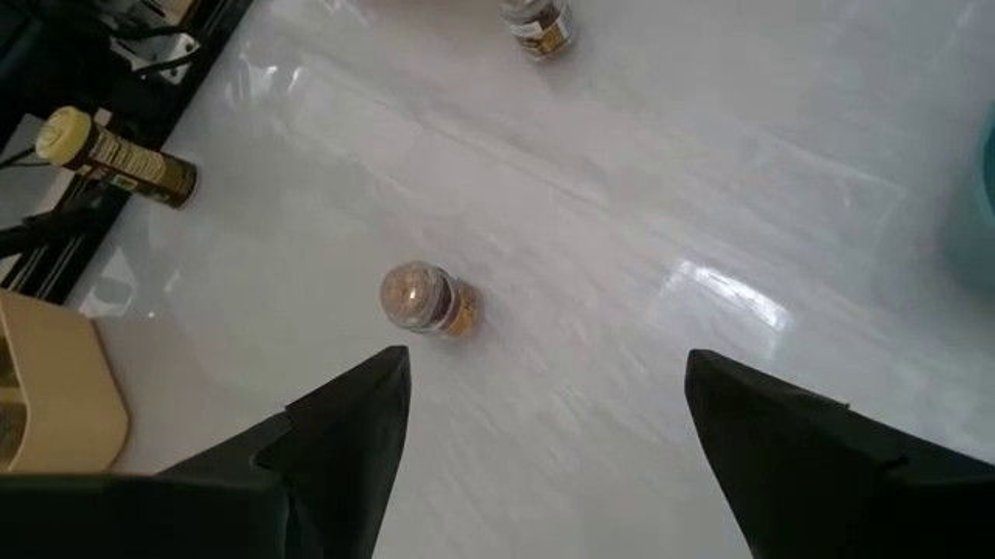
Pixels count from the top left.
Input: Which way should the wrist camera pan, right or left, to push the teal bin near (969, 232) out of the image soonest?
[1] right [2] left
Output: [2]
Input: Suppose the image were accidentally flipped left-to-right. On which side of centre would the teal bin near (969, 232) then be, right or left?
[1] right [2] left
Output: [2]
